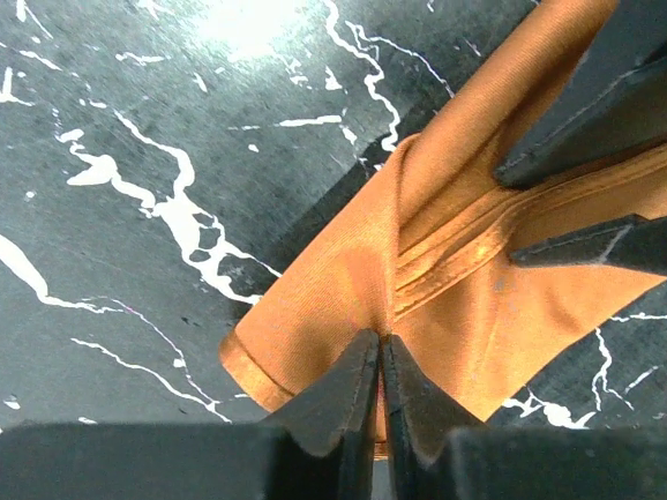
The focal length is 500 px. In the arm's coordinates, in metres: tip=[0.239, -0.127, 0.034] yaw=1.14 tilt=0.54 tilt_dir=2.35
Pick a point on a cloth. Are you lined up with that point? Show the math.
Cloth: at (402, 271)
Where the gripper would land: (363, 309)
Offset right in the picture ≈ 0.011 m
Offset up in the picture ≈ 0.016 m
Picture right, in the arm's axes = (cos(yaw), sin(yaw)) = (cos(1.14), sin(1.14)) = (0.418, 0.909)
Picture up, in the arm's axes = (-sin(yaw), cos(yaw)) = (-0.909, 0.418)
Move = offset right × picture right + offset up × picture up = 0.011 × (0.418, 0.909) + 0.016 × (-0.909, 0.418) = (-0.010, 0.017) m
Target = tip + move = (0.239, -0.127) + (-0.010, 0.017) = (0.229, -0.110) m
Distance to move = √((-0.010)² + 0.017²) = 0.01972 m
Lined up (within 0.02 m)? 0.01972 < 0.02, so yes
